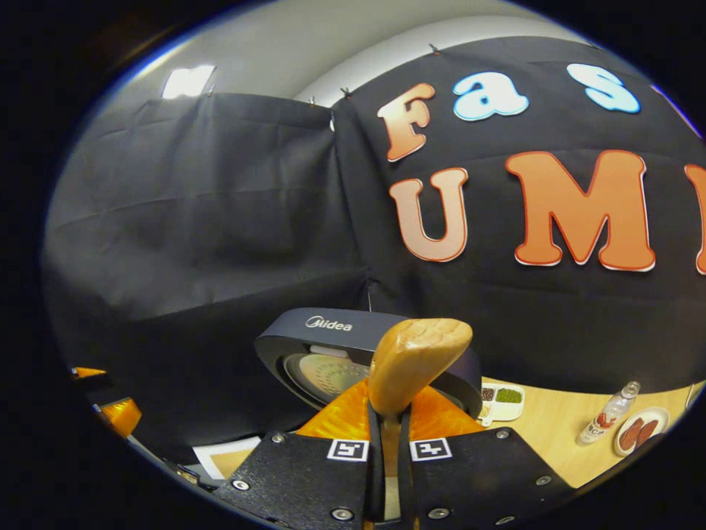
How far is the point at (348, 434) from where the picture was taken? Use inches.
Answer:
2.9 in
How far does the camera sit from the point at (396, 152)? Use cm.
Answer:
68.9 cm
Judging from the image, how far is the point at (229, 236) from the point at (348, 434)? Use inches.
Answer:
32.5 in
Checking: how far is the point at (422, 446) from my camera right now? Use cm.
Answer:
5.7 cm
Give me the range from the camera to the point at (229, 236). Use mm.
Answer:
748 mm
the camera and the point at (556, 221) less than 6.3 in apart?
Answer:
No
